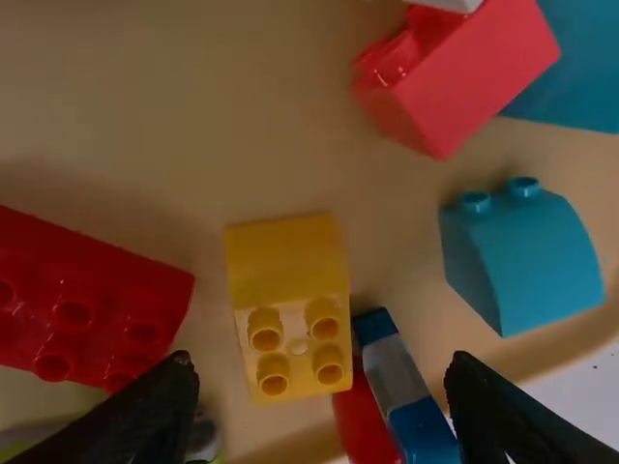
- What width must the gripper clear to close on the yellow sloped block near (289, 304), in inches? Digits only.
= 1.2
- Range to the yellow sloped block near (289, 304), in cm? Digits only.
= 9.9
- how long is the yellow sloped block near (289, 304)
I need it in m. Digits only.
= 0.053
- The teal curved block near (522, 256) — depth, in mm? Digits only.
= 104
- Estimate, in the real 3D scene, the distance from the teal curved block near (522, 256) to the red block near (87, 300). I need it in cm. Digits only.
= 11.4
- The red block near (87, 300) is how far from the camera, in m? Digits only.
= 0.092
